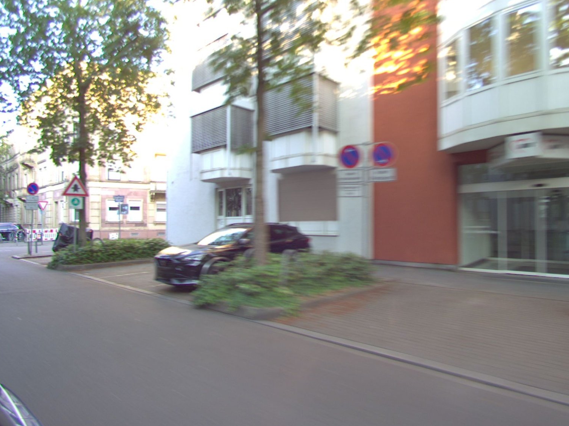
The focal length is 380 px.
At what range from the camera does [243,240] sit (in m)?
9.01

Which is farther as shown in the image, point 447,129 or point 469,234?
point 469,234

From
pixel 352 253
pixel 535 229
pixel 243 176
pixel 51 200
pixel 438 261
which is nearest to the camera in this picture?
pixel 438 261

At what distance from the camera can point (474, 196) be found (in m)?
11.8

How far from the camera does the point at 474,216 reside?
1166 centimetres

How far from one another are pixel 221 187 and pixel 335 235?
7010 millimetres

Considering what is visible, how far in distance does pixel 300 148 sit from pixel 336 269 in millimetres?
5973

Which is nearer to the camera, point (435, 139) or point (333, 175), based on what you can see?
point (435, 139)

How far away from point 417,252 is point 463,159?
2.95m

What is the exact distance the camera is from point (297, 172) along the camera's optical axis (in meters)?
14.2

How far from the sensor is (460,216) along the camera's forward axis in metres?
10.6

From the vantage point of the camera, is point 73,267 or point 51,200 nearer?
point 73,267

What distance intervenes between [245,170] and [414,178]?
752cm

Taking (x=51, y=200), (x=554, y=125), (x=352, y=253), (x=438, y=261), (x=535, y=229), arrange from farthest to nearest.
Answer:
(x=51, y=200) > (x=535, y=229) > (x=352, y=253) > (x=438, y=261) > (x=554, y=125)

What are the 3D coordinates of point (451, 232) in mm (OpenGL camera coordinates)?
(4773, -531, -10478)

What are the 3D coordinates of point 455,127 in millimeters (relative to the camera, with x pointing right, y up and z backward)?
(4481, 2177, -9553)

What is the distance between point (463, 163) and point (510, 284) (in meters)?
3.96

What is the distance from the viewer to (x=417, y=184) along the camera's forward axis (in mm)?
11275

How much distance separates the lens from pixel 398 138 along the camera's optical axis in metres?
11.7

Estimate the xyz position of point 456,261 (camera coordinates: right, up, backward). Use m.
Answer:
(4.87, -1.35, -10.36)

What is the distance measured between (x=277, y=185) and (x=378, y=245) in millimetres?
5054

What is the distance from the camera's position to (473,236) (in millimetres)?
11612

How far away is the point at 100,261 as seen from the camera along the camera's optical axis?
13.9m
